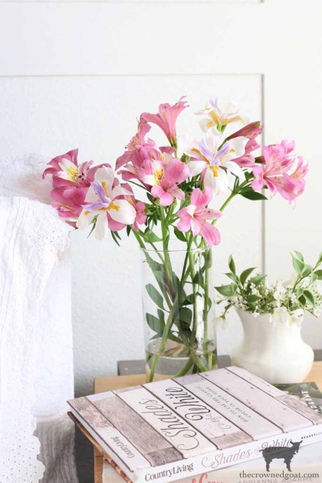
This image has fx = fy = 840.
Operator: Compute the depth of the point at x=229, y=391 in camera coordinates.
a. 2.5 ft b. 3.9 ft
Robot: b.
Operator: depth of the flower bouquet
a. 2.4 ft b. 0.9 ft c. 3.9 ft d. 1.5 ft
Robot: c.
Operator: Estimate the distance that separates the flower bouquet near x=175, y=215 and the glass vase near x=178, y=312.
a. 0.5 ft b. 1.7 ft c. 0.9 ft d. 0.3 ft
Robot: a.
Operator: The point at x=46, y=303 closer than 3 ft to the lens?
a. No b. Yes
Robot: a.
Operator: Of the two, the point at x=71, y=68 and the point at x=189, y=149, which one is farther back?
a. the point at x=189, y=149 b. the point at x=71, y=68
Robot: b.
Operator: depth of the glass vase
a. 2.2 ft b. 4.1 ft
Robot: b.
